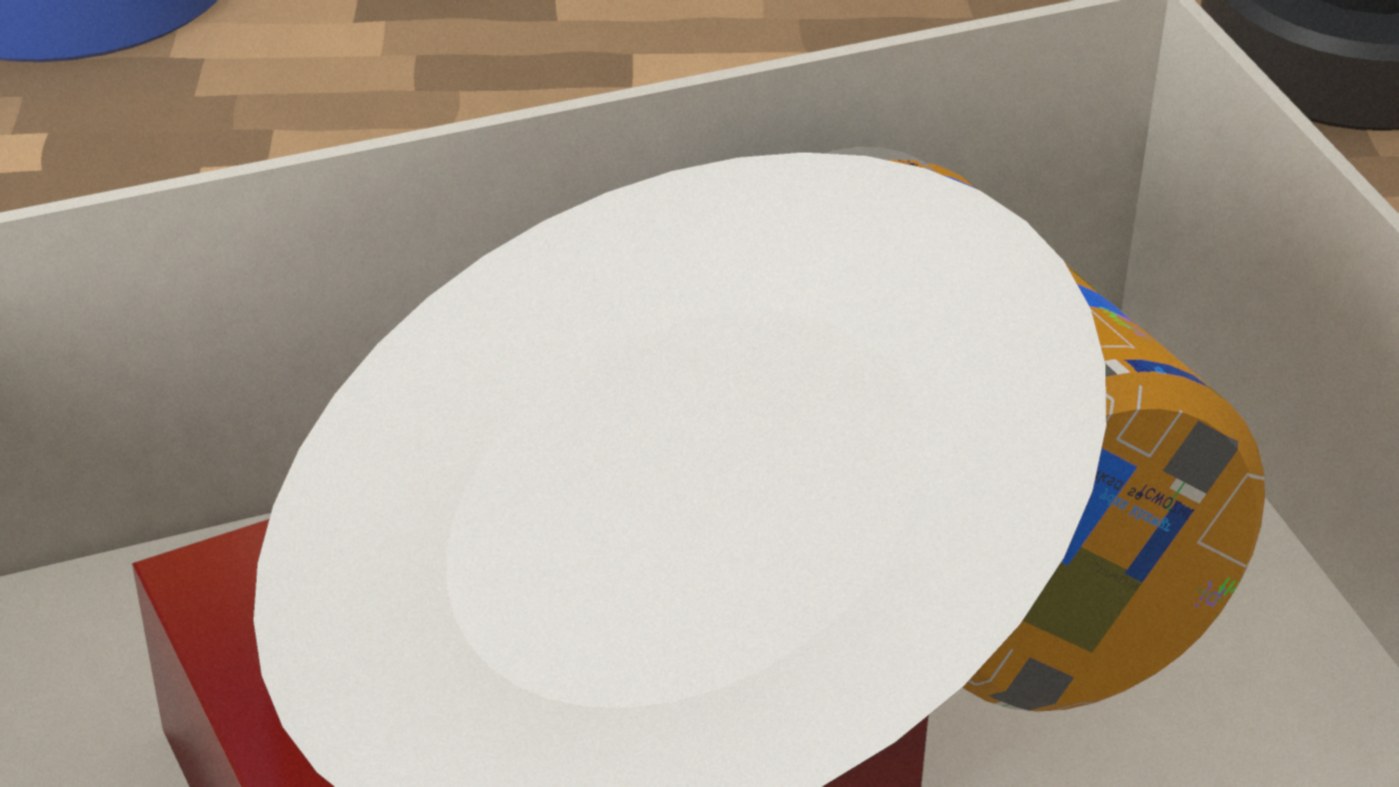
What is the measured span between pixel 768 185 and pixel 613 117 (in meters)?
0.07

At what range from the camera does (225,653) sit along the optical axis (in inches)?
23.88

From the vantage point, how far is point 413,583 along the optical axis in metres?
0.59

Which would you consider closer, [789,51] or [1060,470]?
[1060,470]

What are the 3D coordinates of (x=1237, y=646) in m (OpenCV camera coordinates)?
(0.145, 0.068, 0.698)

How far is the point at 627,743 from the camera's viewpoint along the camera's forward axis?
534mm

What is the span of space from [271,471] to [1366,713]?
1.001 ft

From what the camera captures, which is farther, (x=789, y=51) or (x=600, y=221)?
(x=789, y=51)

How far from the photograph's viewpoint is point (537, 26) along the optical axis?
3.061ft

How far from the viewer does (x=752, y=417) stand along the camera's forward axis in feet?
1.95

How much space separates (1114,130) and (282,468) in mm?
260

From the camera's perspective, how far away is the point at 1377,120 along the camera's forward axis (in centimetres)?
88.1

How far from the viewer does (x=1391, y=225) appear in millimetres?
647

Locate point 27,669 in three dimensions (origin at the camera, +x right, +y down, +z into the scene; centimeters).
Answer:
(-17.8, 7.3, 68.6)

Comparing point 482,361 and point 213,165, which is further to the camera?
point 213,165

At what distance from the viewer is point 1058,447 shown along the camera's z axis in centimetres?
54.2

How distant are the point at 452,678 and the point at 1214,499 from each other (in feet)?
0.58
